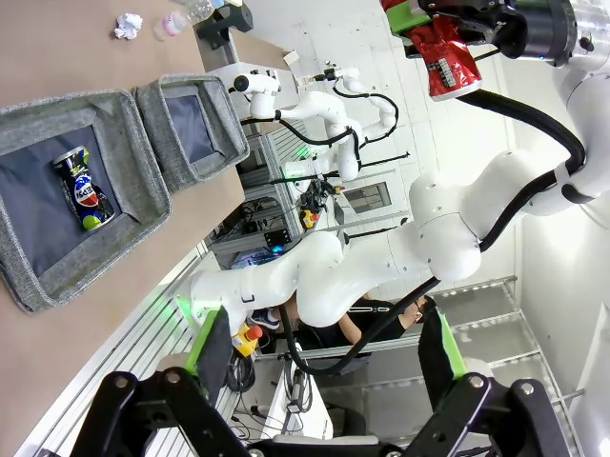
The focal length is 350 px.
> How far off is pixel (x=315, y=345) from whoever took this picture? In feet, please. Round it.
9 feet.
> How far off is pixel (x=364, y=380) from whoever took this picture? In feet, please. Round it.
10 feet.
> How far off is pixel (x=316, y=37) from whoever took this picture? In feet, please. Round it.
10 feet.
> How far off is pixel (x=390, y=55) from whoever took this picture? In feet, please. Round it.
9 feet.
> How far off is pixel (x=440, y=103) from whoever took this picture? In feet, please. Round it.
10 feet.
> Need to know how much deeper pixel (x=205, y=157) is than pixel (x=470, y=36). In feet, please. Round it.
2 feet.
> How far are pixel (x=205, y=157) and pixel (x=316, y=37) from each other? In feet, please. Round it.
9 feet.
